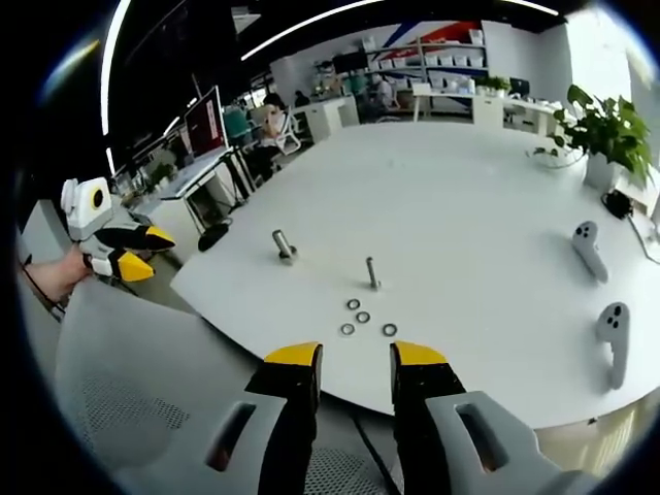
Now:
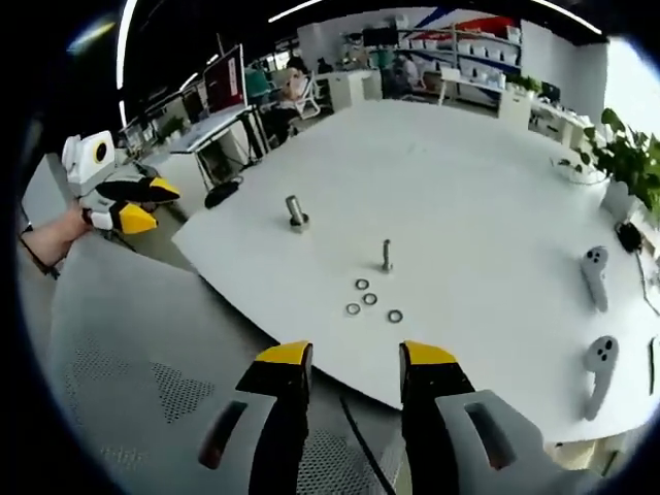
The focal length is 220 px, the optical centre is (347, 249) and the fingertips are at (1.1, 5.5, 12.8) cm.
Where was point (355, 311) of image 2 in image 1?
[349, 331]
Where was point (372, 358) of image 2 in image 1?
[370, 374]
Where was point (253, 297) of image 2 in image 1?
[252, 331]
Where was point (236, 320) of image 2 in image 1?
[241, 357]
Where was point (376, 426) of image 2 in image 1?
[385, 440]
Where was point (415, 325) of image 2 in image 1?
[409, 333]
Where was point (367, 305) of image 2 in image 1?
[361, 324]
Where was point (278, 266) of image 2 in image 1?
[273, 298]
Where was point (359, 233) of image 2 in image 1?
[346, 255]
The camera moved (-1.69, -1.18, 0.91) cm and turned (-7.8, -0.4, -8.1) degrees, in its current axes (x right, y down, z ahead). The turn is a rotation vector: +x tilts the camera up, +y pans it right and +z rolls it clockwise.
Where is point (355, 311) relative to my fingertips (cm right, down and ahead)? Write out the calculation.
Match in image 1: (349, 331)
Lens distortion: too large to triangulate
Estimated depth ≈ 27.7 cm
Right of the camera ≈ 1.0 cm
Down from the camera ≈ 8.0 cm
Offset = (right, down, depth) - fingertips = (1.0, 8.0, 27.7) - (1.1, 5.5, 12.8) = (-0.1, 2.5, 14.9) cm
Between the fingers? no
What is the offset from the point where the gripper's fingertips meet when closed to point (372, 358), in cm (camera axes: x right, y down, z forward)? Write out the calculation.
Match in image 1: (370, 374)
Lens distortion: too large to triangulate
Estimated depth ≈ 23.4 cm
Right of the camera ≈ 3.0 cm
Down from the camera ≈ 12.7 cm
Offset = (right, down, depth) - fingertips = (3.0, 12.7, 23.4) - (1.1, 5.5, 12.8) = (1.9, 7.2, 10.6) cm
Between the fingers? no
